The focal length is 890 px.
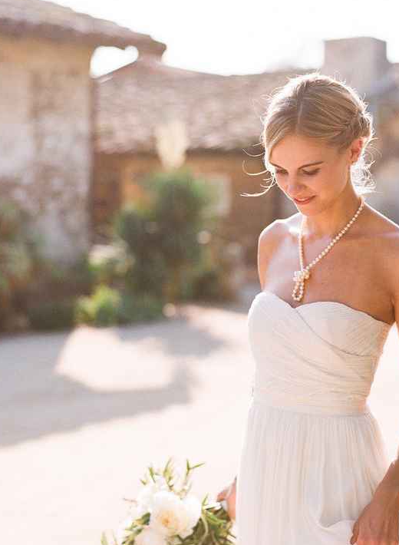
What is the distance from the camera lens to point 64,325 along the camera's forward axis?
10.1 metres

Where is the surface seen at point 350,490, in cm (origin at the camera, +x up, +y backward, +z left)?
(-49, -199, -34)

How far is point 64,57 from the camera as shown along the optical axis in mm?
11090

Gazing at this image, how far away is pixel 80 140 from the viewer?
11322 millimetres

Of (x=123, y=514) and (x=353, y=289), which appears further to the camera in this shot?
(x=123, y=514)

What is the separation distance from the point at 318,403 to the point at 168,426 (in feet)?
13.1

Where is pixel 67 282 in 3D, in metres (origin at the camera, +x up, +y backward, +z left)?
(-0.12, -11.09, 1.65)

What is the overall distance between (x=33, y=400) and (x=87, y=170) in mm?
5261

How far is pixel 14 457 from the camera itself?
16.9ft

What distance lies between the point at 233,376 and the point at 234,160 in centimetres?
1040

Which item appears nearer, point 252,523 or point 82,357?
point 252,523

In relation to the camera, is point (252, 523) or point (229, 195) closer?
point (252, 523)

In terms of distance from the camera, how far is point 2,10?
10.4 meters

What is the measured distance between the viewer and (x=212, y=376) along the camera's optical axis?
7.66 meters

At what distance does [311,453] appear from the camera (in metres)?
2.02

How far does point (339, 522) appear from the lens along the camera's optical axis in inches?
76.4

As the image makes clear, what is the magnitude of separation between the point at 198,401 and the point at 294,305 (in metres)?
4.73

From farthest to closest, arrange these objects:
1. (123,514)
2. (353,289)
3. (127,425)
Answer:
(127,425) > (123,514) > (353,289)

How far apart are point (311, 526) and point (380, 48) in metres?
17.9

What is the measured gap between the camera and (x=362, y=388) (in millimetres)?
2044

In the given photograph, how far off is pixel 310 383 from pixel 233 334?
7861 millimetres

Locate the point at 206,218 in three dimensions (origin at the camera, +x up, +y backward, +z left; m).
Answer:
(0.70, -11.60, -0.08)

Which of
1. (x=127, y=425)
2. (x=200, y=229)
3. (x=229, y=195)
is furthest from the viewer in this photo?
(x=229, y=195)
